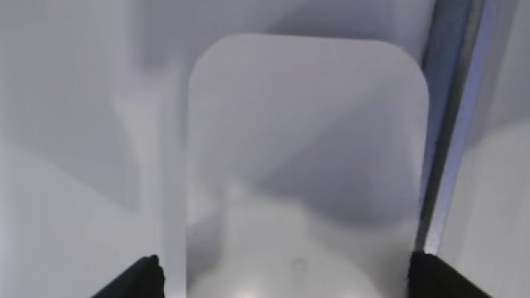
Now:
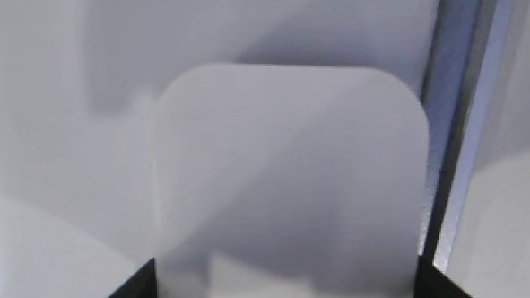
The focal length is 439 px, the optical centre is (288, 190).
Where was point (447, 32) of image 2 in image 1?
[445, 14]
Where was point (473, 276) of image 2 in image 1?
[467, 246]
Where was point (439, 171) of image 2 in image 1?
[436, 142]
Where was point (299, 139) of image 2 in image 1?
[310, 98]
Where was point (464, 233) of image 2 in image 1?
[459, 205]
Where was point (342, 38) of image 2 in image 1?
[350, 17]
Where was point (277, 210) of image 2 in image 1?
[289, 162]
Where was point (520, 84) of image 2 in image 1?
[511, 65]
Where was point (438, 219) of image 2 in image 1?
[434, 186]
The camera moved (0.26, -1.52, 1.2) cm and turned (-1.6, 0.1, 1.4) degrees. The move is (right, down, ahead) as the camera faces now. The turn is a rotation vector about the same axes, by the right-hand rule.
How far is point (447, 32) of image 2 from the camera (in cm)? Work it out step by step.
Same point in image 1: (445, 14)
Lens distortion: small
Without the rotation = (445, 14) rotated by (1.6, -0.1, -1.4) degrees = (441, -4)
Disparity in y = -4 − 32 = -36 px
Pixels from centre = -4 − 190 = -194 px
Depth = (focal length × move down − pixels from centre × move ahead) / disparity = (439 × (-1.52) − (-194) × 1.2) / (-36) = (-667.28 − (-232.8)) / (-36) = -434.48 / (-36) = 12.1 cm
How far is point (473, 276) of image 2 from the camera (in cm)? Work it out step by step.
Same point in image 1: (467, 246)
Lens distortion: small
Without the rotation = (467, 246) rotated by (1.6, -0.1, -1.4) degrees = (467, 229)
Disparity in y = 229 − 276 = -47 px
Pixels from centre = 229 − 190 = 39 px
Depth = (focal length × move down − pixels from centre × move ahead) / disparity = (439 × (-1.52) − 39 × 1.2) / (-47) = (-667.28 − 46.8) / (-47) = -714.08 / (-47) = 15.2 cm
